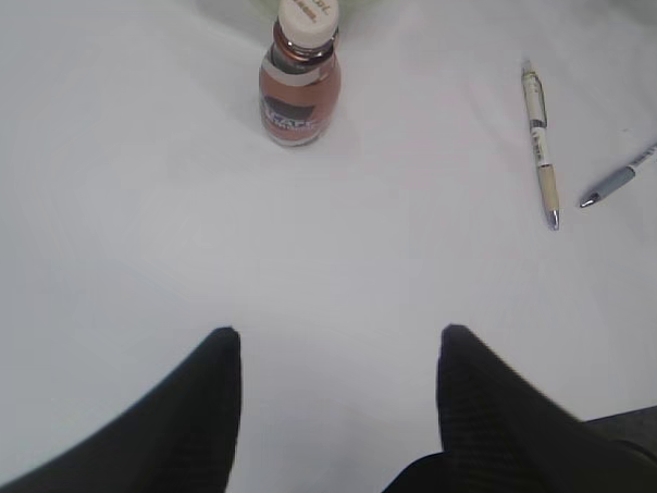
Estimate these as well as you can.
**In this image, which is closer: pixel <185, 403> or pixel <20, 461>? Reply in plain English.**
In the depth comparison of pixel <185, 403> and pixel <20, 461>, the closer one is pixel <185, 403>.

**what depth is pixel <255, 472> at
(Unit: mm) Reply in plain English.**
The image puts pixel <255, 472> at a depth of 409 millimeters.

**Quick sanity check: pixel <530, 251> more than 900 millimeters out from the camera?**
no

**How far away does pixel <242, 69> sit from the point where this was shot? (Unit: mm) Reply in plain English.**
Seen from the camera, pixel <242, 69> lies at a depth of 441 millimeters.

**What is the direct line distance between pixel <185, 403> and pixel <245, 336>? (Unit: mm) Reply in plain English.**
The direct distance between pixel <185, 403> and pixel <245, 336> works out to 338 millimeters.

